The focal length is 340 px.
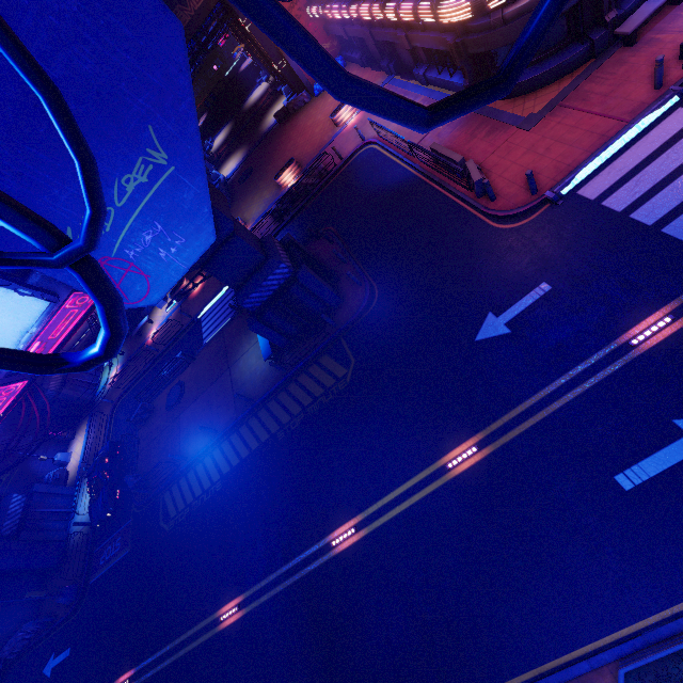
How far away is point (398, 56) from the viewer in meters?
22.7

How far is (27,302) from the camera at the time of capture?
9.89 metres

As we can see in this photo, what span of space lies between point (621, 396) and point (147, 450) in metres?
25.2

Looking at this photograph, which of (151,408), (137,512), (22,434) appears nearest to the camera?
(22,434)

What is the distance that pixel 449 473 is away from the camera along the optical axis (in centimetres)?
1083

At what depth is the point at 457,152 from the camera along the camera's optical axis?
16625 millimetres

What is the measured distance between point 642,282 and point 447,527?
30.0 ft

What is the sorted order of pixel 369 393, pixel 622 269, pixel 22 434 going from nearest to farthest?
pixel 622 269, pixel 369 393, pixel 22 434

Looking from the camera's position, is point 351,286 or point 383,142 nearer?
point 351,286

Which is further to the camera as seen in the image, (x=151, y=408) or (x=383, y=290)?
(x=151, y=408)

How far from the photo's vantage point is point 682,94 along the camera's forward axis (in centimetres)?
1130

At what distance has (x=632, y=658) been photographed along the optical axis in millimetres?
6730

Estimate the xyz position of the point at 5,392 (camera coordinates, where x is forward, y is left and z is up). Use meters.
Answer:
(12.48, 12.27, -1.85)

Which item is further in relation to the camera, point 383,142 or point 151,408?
point 151,408

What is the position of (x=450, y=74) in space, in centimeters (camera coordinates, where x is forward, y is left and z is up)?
(1822, -584, 1426)

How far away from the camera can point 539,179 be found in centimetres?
1314

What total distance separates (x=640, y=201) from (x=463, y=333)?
22.0 ft

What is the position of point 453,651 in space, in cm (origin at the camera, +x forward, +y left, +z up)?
(894, -292, -811)

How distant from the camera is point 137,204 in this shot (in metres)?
9.23

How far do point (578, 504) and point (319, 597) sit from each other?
875 centimetres

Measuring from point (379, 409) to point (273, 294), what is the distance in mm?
7306

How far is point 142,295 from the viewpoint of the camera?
1095 centimetres

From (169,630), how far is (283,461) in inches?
356
